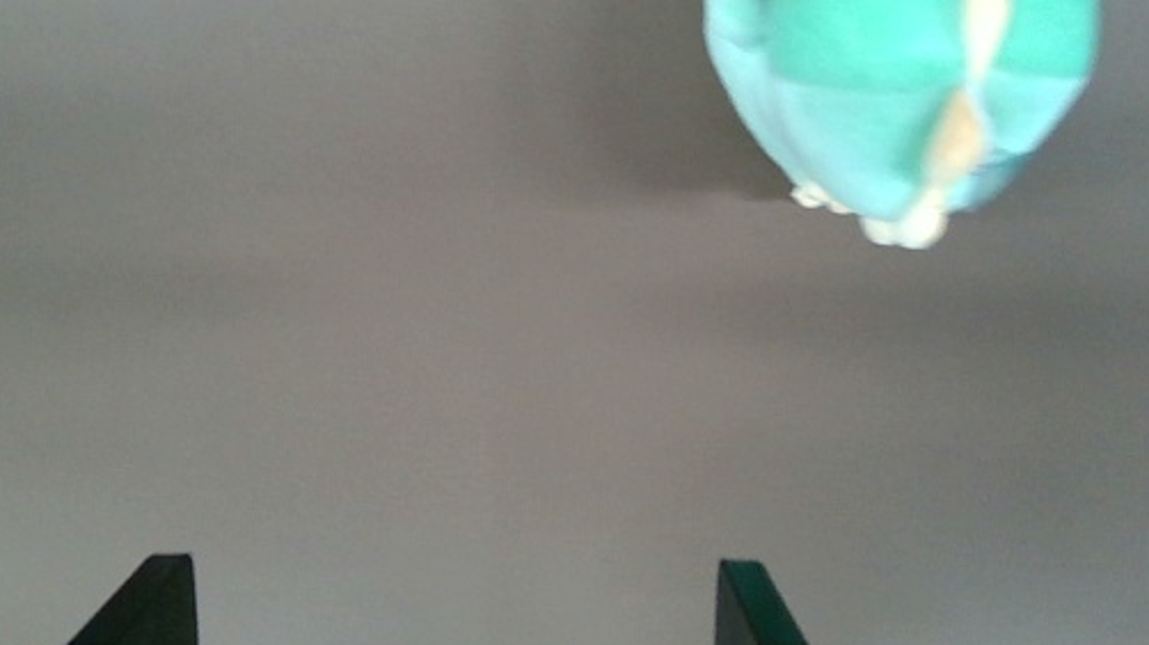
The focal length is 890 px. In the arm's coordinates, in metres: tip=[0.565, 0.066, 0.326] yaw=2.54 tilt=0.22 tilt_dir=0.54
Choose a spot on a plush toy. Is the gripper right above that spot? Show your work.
Plush toy: at (900, 49)
Going straight down, the gripper lands at: (553, 178)
Gap right in the picture ≈ 0.115 m
Gap up in the picture ≈ 0.084 m
Picture right, in the arm's axes = (cos(yaw), sin(yaw)) = (cos(2.54), sin(2.54)) = (-0.824, 0.566)
Picture up, in the arm's axes = (-sin(yaw), cos(yaw)) = (-0.566, -0.824)
Move = gap right · picture right + gap up · picture up = 0.115 · (-0.824, 0.566) + 0.084 · (-0.566, -0.824) = (-0.142, -0.004) m
New position = tip + move = (0.565, 0.066) + (-0.142, -0.004) = (0.423, 0.062) m
Length of the move = √((-0.142)² + (-0.004)²) = 0.142 m
Lined up (within 0.02 m)? 0.142 ≥ 0.02, so no
